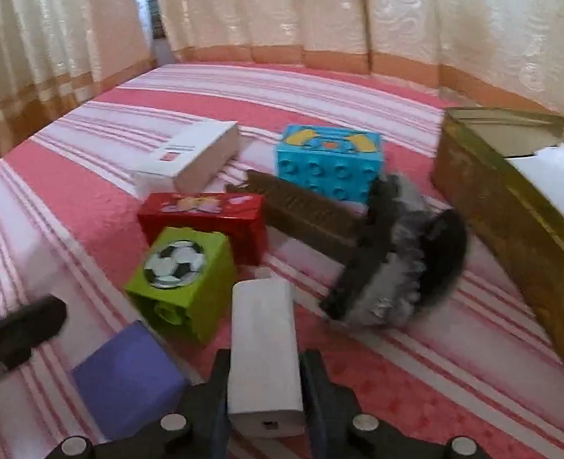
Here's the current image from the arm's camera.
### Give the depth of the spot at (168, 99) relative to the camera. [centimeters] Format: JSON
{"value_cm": 38.0}

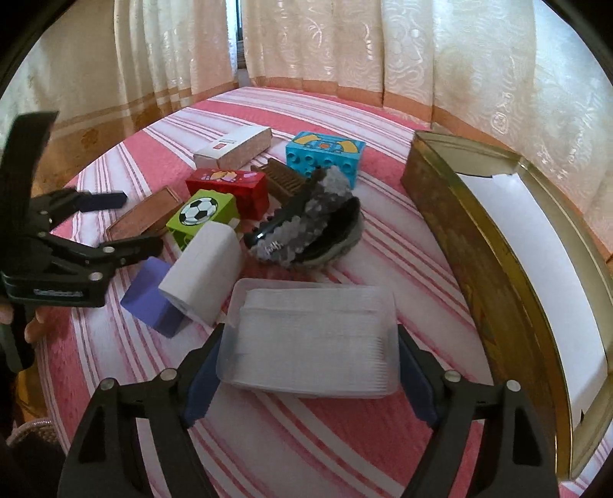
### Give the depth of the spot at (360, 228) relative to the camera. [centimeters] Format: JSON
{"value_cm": 11.8}

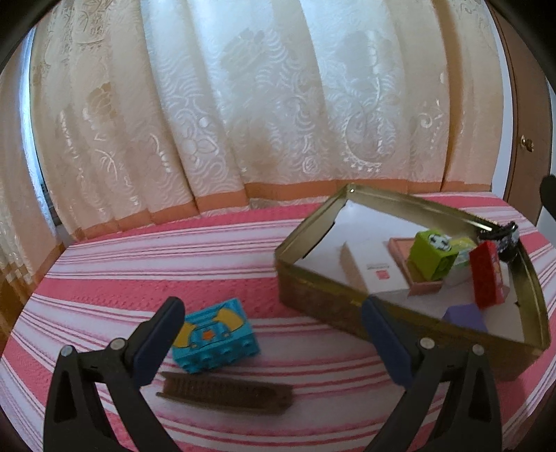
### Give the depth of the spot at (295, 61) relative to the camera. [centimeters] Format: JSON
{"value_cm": 21.3}

